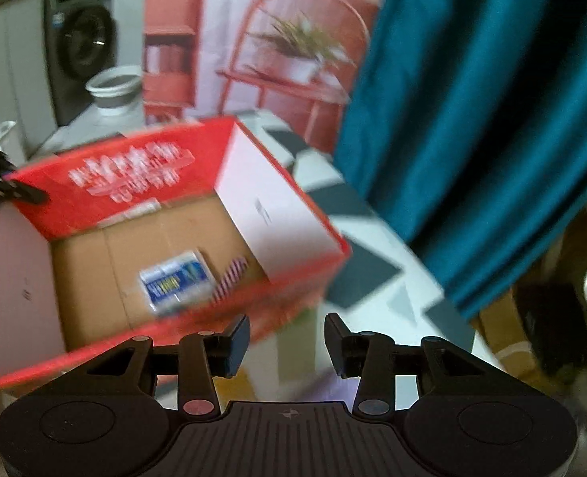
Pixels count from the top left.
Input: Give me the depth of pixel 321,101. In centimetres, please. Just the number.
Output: 97.6
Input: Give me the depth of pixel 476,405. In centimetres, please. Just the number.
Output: 4.9
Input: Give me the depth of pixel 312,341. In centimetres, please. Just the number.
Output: 32.5
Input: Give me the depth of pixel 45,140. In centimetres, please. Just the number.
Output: 120.8
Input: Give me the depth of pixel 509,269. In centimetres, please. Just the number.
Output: 48.5
